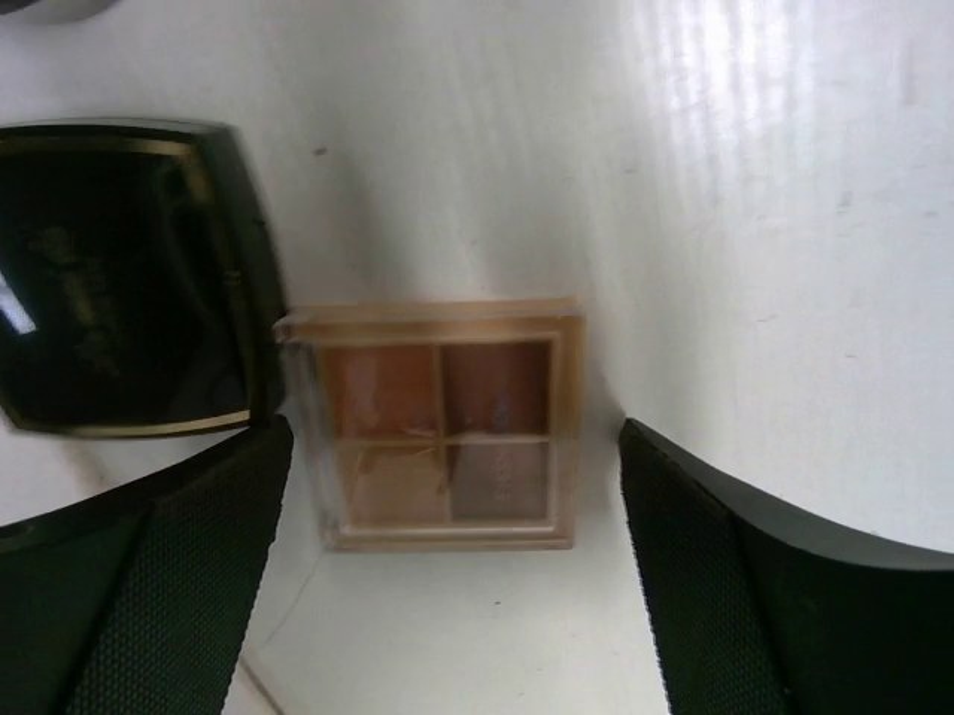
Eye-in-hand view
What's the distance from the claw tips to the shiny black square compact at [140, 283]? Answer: 3.0in
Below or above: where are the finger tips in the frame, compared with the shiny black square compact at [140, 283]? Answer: below
